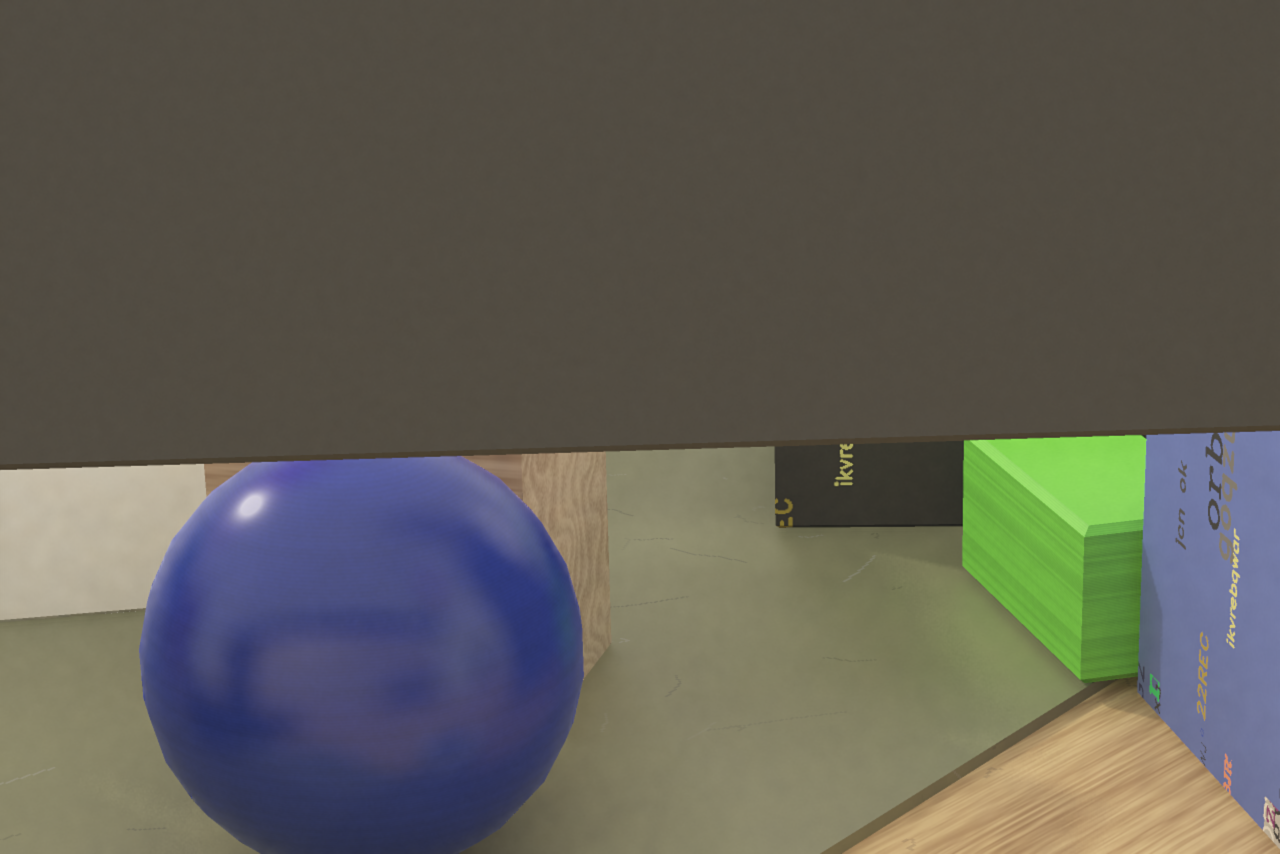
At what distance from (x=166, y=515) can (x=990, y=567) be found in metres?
0.16

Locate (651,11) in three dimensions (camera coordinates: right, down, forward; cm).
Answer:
(0.1, -4.2, 27.5)

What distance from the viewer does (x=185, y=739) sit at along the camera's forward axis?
1.279 ft

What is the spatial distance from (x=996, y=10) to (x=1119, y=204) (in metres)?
0.02

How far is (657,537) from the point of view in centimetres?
55.0

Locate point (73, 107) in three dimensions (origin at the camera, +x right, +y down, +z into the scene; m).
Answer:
(-0.058, -0.033, 0.277)

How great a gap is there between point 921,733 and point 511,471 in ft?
0.27

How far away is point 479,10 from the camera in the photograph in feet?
0.90

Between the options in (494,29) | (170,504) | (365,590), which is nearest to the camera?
(494,29)

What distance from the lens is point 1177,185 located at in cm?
28.2

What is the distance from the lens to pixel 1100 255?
28.5 cm

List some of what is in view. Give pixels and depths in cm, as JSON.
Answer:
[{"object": "ball", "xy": [362, 655], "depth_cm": 37.8}]

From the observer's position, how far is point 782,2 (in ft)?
0.90

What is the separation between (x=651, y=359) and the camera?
0.29 metres

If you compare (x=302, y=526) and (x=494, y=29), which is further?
(x=302, y=526)

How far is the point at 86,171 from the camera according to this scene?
0.916 feet

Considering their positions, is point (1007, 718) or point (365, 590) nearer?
point (365, 590)

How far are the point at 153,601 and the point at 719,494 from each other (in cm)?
19.7
